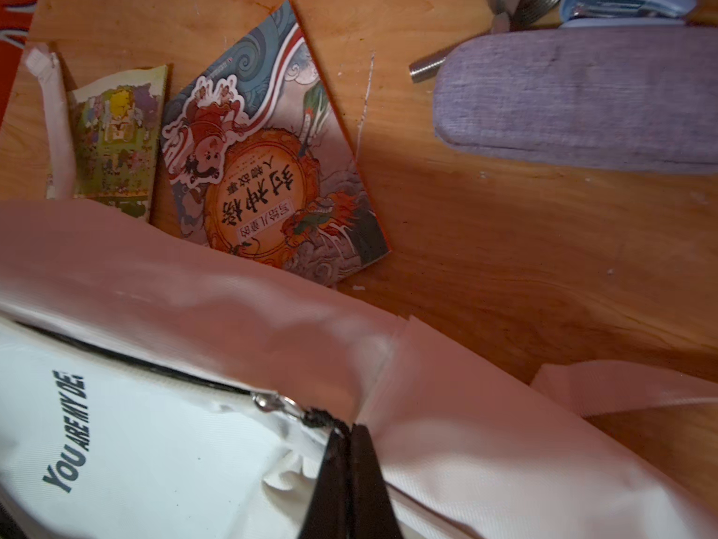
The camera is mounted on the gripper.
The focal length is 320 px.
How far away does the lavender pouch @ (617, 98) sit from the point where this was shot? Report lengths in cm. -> 16.0 cm
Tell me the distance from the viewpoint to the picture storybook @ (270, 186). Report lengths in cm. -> 25.9 cm
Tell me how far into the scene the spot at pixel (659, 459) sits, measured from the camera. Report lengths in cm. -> 16.9 cm
